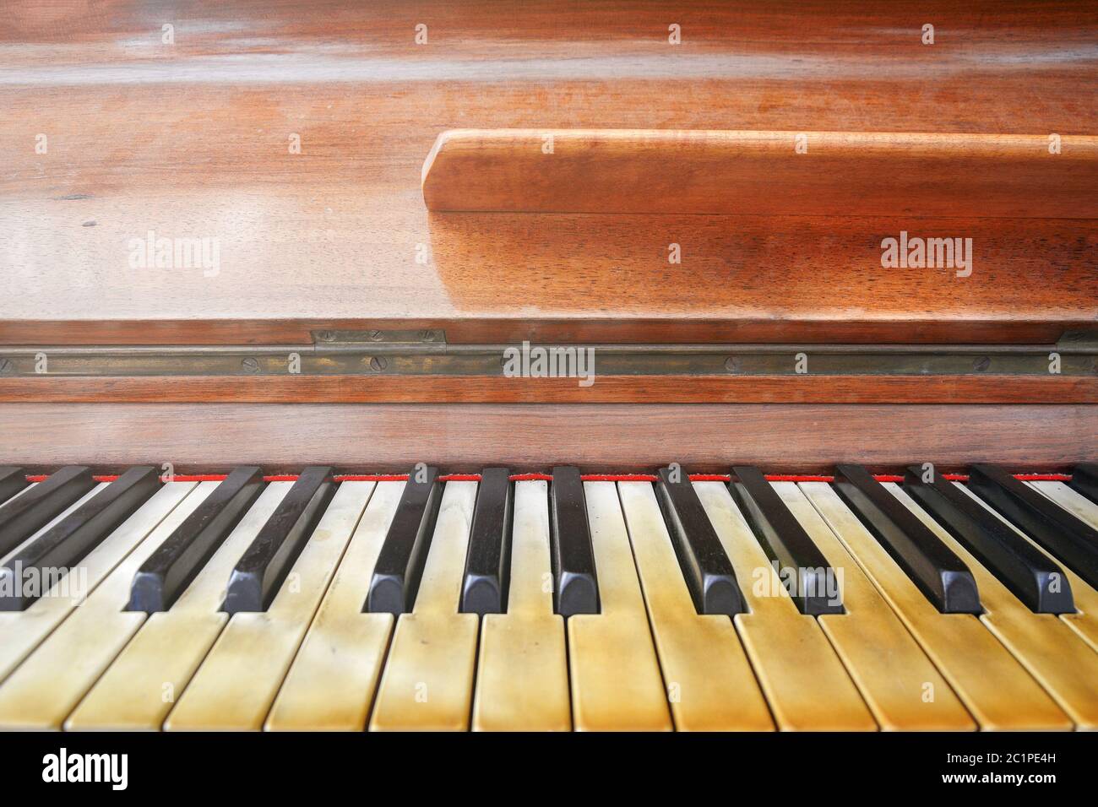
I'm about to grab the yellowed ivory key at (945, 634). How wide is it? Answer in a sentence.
In reality, the yellowed ivory key at (945, 634) is 0.024 metres wide.
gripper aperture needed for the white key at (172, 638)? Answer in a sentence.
A gripper closing on the white key at (172, 638) needs an opening of about 0.019 metres.
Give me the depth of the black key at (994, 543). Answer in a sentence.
The range from the camera to the black key at (994, 543) is 0.241 metres.
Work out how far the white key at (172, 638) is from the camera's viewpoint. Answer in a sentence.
The distance from the camera to the white key at (172, 638) is 0.207 metres.
